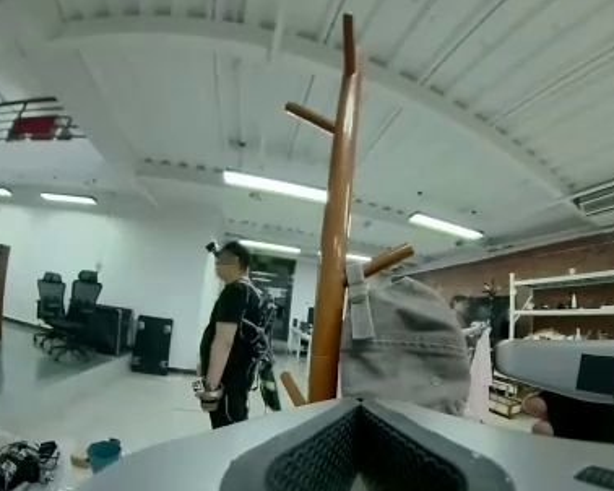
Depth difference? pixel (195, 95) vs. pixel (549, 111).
68 cm

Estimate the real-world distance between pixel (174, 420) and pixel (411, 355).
281 cm

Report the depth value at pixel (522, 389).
206 cm

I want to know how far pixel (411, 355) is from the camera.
18 cm

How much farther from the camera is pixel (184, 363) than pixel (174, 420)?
151 cm

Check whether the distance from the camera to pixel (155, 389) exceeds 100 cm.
yes

